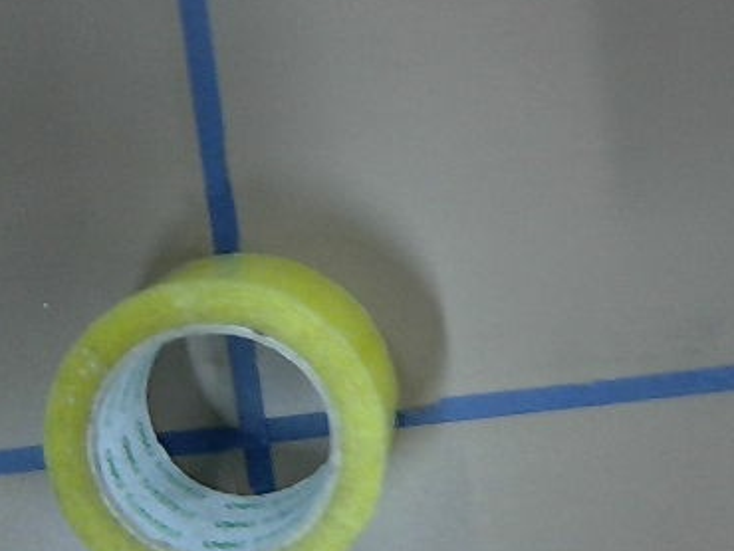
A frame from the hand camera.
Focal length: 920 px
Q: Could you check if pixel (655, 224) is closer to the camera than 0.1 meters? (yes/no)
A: No
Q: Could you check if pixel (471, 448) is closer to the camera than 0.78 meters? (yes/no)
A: Yes
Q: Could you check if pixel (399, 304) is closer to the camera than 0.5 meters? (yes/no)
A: Yes
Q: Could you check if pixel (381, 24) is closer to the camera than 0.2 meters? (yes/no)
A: No
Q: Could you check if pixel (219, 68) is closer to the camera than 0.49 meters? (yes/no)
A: Yes
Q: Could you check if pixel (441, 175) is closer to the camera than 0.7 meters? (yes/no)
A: Yes
